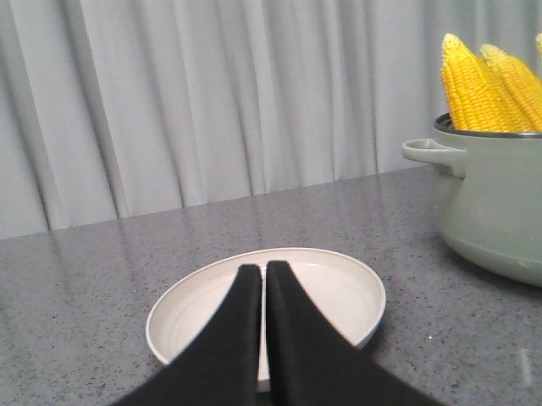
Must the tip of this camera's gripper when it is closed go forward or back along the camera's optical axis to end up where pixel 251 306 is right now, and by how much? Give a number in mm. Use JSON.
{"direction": "back", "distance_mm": 30}

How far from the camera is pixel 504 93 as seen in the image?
1.423 feet

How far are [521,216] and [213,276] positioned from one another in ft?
0.910

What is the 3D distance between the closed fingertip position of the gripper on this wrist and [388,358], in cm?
22.4

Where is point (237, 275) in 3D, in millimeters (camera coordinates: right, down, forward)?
(-6, 23, 107)

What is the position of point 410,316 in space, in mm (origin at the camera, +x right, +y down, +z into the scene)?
(122, 107, 346)

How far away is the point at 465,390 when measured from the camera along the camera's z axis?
26.4cm

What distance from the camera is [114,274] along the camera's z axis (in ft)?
1.736

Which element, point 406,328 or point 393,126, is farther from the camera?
point 393,126

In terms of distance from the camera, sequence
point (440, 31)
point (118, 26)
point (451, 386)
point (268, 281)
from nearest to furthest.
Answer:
point (268, 281) < point (451, 386) < point (118, 26) < point (440, 31)

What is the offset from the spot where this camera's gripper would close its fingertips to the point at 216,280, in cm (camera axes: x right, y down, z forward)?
(-4.6, 6.5, 30.5)

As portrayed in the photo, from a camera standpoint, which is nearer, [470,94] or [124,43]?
[470,94]

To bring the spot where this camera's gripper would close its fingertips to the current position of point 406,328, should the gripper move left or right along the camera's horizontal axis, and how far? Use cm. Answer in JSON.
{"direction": "right", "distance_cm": 11.4}

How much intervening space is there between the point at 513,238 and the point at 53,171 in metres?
0.699

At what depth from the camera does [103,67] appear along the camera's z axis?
703mm

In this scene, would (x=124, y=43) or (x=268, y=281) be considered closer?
(x=268, y=281)

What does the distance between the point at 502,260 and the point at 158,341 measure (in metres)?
0.283

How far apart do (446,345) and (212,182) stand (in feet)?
1.755

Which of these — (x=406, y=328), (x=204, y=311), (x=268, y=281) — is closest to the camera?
(x=268, y=281)

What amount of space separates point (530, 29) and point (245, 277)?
884 millimetres

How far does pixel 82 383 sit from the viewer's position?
0.330 metres

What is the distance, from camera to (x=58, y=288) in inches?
20.39

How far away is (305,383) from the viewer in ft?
0.207

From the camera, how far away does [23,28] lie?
0.679 m

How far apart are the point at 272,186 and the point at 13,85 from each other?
483 millimetres

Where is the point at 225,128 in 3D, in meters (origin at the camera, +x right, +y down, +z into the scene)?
(-0.065, -0.104, 0.757)

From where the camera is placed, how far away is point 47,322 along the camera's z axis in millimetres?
437
